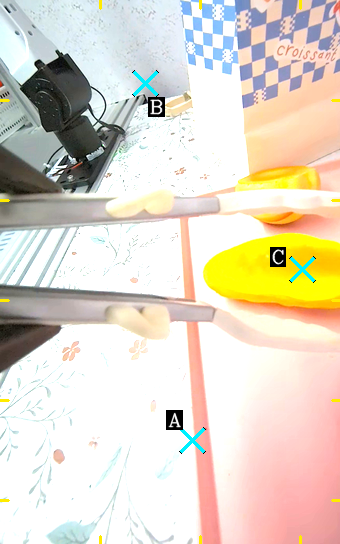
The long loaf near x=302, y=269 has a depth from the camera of 7.2 inches.
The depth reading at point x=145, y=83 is 26.6 inches.
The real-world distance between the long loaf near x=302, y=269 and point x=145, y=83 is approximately 28.1 inches.
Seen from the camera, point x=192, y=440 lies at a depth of 6.5 inches.
